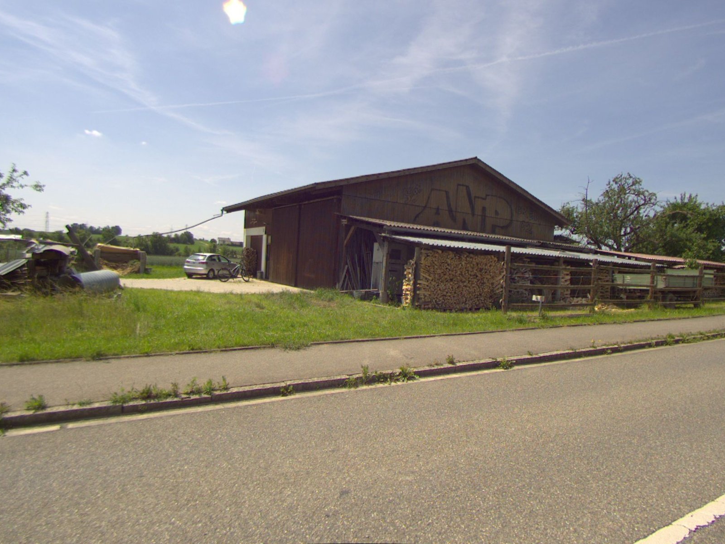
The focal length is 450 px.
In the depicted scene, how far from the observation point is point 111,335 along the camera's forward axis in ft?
22.4

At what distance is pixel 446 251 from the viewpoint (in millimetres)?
15042

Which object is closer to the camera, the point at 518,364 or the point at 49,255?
the point at 518,364

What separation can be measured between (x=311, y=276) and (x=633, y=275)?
13.8 m

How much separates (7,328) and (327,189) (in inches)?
587

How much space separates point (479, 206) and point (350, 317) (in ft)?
53.6

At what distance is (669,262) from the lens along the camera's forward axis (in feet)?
79.8

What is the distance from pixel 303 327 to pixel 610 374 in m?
5.05

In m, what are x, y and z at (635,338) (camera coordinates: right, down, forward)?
(5.86, 1.38, 9.59)

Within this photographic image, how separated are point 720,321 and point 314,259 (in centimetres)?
1523

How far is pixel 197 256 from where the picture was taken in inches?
1006

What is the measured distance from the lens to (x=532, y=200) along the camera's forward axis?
26.3 meters

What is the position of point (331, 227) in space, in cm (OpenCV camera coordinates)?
(-138, -190, 1984)

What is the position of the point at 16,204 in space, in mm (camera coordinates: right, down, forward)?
(-12121, -2278, 15628)

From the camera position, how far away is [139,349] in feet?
20.3

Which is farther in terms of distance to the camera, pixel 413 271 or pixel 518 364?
pixel 413 271

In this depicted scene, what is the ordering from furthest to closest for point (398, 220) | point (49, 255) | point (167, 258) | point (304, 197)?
point (167, 258) > point (304, 197) > point (398, 220) > point (49, 255)

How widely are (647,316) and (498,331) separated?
696cm

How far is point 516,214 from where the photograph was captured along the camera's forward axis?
25.8m

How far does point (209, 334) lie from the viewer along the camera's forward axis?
7.37 metres

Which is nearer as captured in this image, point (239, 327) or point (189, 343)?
point (189, 343)

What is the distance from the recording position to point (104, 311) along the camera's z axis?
329 inches

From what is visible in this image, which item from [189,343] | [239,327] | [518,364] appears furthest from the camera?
[239,327]
